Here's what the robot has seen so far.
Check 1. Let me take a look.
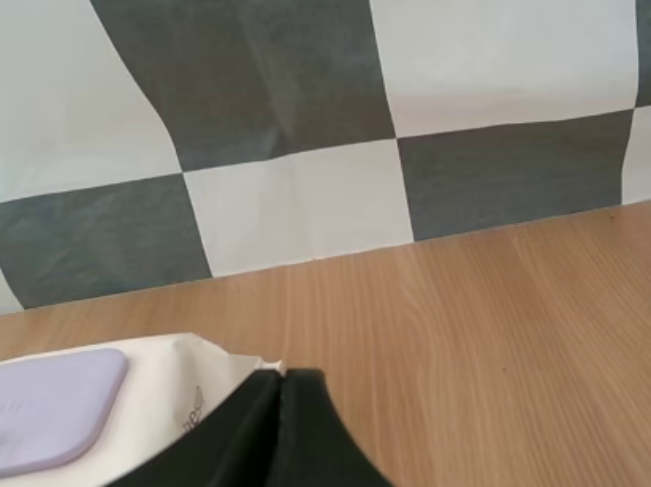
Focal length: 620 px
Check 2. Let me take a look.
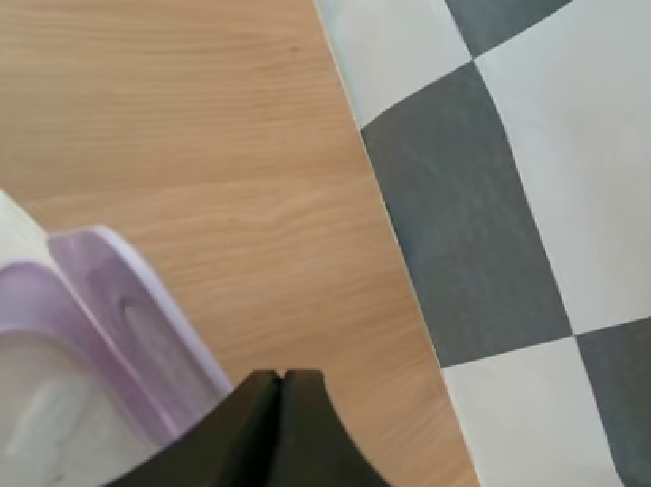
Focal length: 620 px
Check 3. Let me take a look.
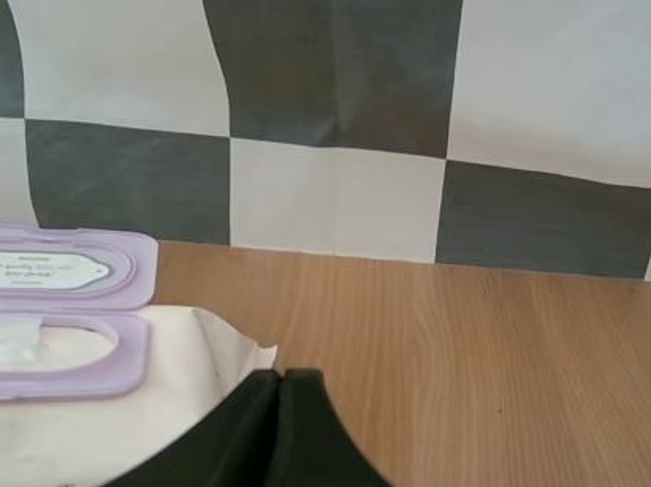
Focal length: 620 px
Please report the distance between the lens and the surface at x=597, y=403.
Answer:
13.3 inches
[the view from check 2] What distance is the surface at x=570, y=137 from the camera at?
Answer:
11.0 inches
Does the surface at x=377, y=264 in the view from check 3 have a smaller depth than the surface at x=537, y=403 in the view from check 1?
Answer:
no
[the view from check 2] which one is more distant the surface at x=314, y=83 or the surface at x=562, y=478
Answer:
the surface at x=314, y=83
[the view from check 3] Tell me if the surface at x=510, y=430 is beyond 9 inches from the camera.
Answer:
yes
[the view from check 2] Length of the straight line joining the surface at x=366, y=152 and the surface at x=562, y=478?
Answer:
8.3 inches
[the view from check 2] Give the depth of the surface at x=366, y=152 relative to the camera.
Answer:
14.8 inches
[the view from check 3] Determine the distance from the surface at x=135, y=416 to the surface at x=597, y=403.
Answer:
9.8 inches
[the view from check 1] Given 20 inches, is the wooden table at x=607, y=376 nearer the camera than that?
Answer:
yes
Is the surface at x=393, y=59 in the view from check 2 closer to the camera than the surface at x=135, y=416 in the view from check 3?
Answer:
no
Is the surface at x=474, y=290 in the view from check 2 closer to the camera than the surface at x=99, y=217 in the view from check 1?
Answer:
yes
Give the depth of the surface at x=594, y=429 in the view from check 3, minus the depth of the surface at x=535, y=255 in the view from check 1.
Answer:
-3.8 inches
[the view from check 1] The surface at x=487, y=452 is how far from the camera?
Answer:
11.2 inches
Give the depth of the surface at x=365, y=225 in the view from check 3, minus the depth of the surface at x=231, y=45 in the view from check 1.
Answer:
3.2 inches
